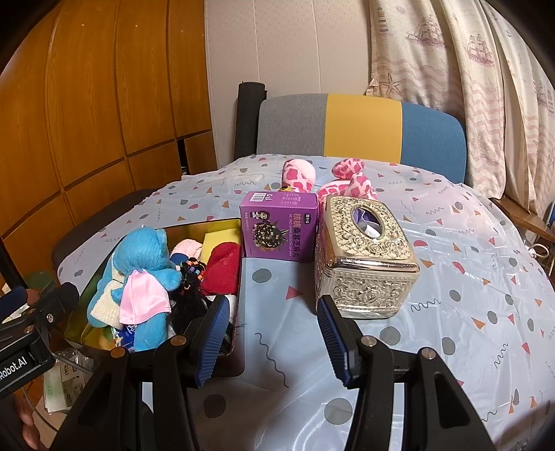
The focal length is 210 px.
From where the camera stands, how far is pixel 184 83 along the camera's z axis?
1.009m

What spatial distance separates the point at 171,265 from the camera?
244 mm

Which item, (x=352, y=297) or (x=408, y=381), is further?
(x=352, y=297)

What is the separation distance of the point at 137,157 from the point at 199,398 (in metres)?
1.148

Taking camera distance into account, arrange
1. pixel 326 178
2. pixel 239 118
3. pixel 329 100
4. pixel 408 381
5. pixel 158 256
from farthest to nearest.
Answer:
pixel 239 118 → pixel 329 100 → pixel 326 178 → pixel 158 256 → pixel 408 381

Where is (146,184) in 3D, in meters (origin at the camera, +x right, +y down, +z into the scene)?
(-0.699, -0.324, 1.003)

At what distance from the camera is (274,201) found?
327mm

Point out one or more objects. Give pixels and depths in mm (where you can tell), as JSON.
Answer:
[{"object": "purple box", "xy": [281, 229], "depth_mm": 331}, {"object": "tray", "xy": [236, 312]}, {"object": "yellow sponge", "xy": [219, 239]}, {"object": "pink spotted plush", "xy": [338, 189]}, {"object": "blue plush bear", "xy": [146, 274], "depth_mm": 201}, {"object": "tissue box", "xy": [364, 257], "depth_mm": 211}]

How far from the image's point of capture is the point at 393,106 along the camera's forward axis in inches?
29.28

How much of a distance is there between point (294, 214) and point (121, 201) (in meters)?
0.832

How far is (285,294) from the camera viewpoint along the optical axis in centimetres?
30.5

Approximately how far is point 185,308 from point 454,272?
0.474m

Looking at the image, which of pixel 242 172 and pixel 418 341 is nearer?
pixel 418 341

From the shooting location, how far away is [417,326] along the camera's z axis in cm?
23.5

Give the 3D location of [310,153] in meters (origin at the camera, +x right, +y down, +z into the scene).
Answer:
(0.186, -0.439, 0.978)

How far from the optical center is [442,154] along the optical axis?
70.0 centimetres

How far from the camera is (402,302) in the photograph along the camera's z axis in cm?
23.1

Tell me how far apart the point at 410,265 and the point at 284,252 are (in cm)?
20.5
